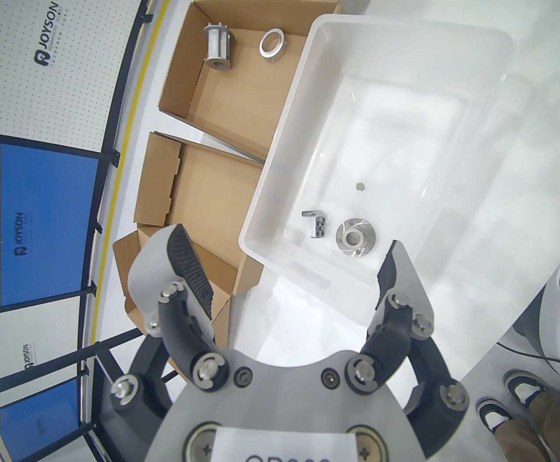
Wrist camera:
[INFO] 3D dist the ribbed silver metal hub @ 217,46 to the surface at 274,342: 542 millimeters
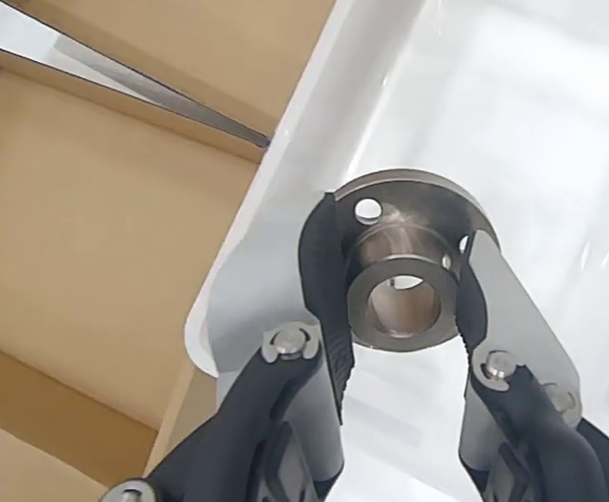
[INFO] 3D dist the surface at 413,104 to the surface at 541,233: 120 millimeters
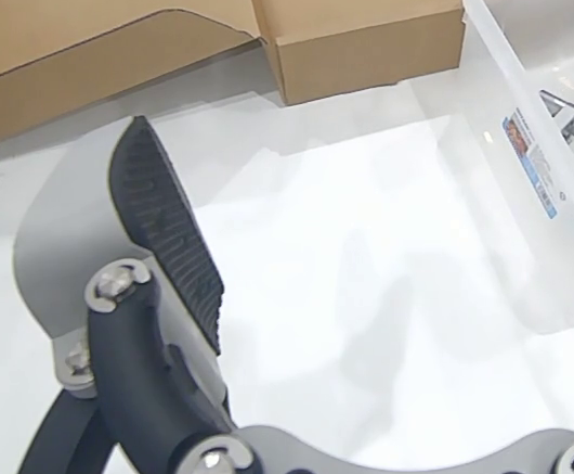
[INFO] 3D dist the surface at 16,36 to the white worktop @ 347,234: 243 millimeters
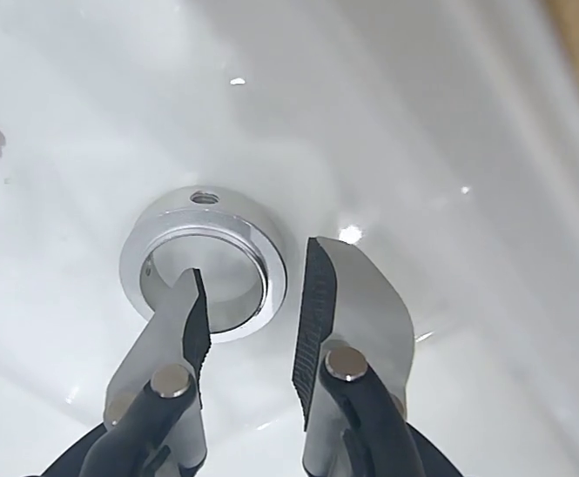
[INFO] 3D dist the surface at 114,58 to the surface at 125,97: 10 millimeters
